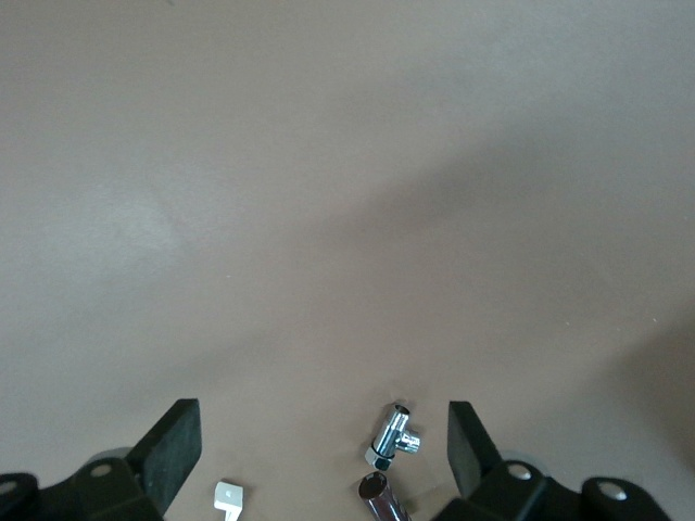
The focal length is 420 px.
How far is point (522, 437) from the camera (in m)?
0.41
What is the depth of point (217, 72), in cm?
31.0
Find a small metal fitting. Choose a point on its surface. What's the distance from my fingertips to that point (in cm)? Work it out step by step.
Where the fingertips would meet: at (324, 424), depth ~ 16.4 cm
Small metal fitting: at (394, 436), depth ~ 37.9 cm
Ahead = object depth - fingertip depth = 37.9 - 16.4 = 21.5 cm
Right of the fingertips ~ 5.0 cm
Down from the fingertips ~ 9.3 cm
Total distance = sqrt(ahead**2 + right**2 + down**2) = sqrt(21.5**2 + 5.0**2 + 9.3**2) = 24.0 cm
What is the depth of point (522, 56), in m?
0.32
